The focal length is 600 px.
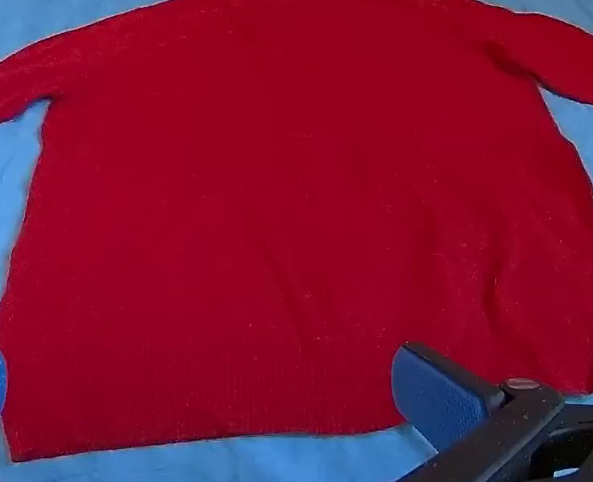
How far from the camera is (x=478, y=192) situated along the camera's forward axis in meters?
0.434

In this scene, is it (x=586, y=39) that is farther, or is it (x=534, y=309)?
(x=586, y=39)

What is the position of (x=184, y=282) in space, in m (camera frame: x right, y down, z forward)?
(-0.072, 0.027, 0.381)

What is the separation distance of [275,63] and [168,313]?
0.959 feet

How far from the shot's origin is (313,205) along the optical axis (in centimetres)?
42.6

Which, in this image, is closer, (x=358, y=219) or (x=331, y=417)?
(x=331, y=417)

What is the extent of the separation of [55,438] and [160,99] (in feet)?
1.048

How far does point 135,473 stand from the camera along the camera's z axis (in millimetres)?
295

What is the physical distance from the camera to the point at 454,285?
0.377m

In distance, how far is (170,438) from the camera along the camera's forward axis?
309 mm

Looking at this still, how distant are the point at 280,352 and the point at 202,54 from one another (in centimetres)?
34.2

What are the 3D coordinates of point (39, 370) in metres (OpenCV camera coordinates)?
(-0.153, 0.080, 0.332)

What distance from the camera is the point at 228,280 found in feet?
1.255

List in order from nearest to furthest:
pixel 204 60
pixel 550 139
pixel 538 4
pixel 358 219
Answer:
pixel 358 219
pixel 550 139
pixel 204 60
pixel 538 4

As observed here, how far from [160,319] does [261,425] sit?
95 mm

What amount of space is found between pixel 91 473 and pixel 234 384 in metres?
0.095

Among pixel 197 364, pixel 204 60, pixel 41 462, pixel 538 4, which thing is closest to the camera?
pixel 41 462

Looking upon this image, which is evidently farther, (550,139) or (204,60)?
(204,60)

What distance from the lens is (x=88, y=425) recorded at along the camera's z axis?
0.311 m

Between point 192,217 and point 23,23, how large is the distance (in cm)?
41.8

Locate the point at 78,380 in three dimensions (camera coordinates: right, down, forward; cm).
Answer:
(-12.6, 8.4, 33.0)

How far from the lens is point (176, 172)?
45.0cm

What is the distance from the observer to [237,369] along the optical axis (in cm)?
33.8
